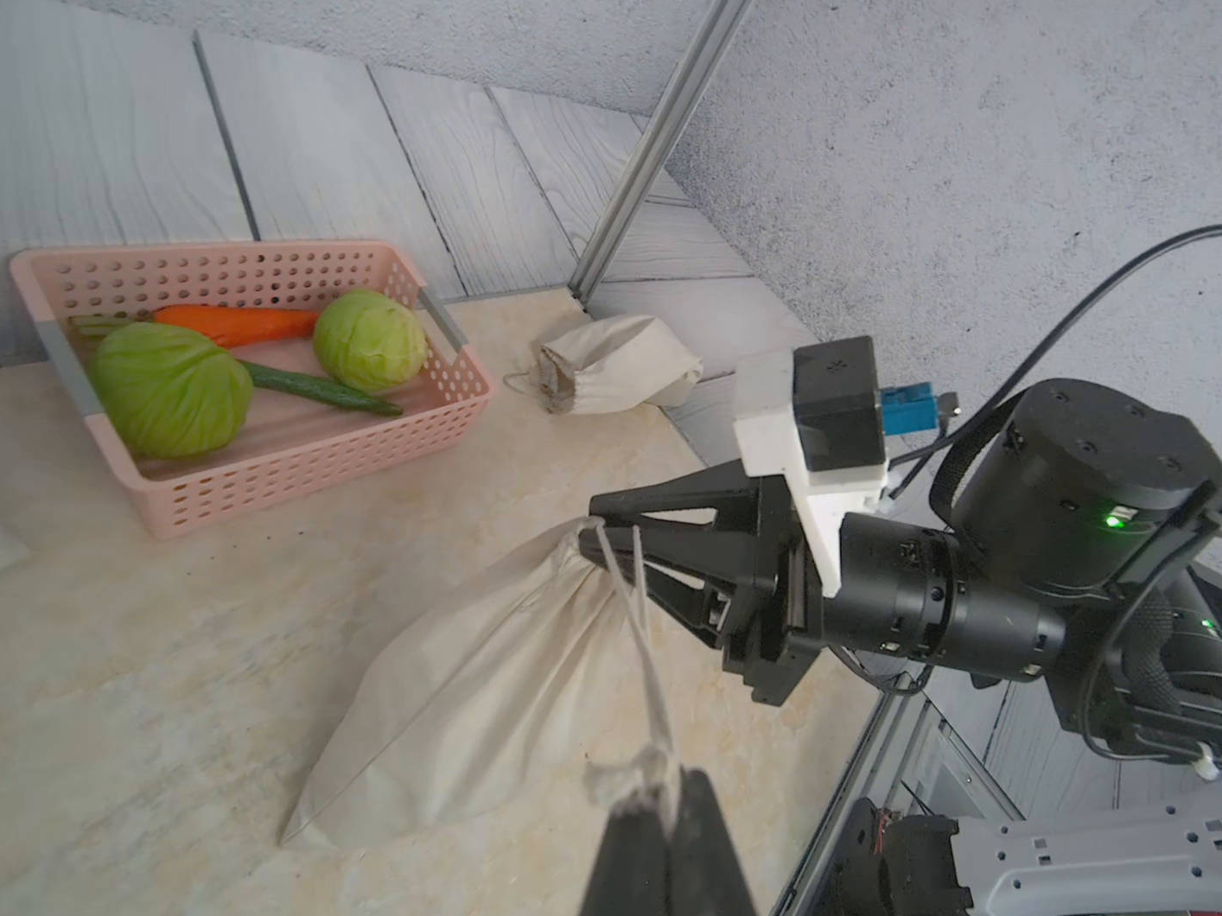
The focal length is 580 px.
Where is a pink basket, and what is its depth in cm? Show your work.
Location: (308, 458)
Edges: (74, 402), (425, 288)
Size in the image = sqrt((425 - 74)^2 + (402 - 288)^2) = 369 px
Real size ≈ 29.5 cm
Depth = focal length * real size / size in the image = 580 * 29.5 / 369 = 46.4 cm
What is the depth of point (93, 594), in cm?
38.8
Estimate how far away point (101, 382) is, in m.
0.397
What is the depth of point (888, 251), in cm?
67.8
